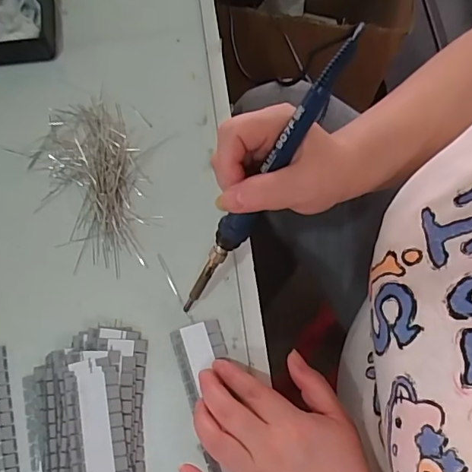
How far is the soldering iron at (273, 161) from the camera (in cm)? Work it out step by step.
Opposite edges: (356, 47), (187, 299)
Physical size across the view ≈ 20.3 cm
Apparent size = √((356 − 187)² + (299 − 47)²) = 303 px
Focal length ≈ 460 px
Distance = focal length × physical size / apparent size = 460 × 20.3 / 303 = 30.8 cm
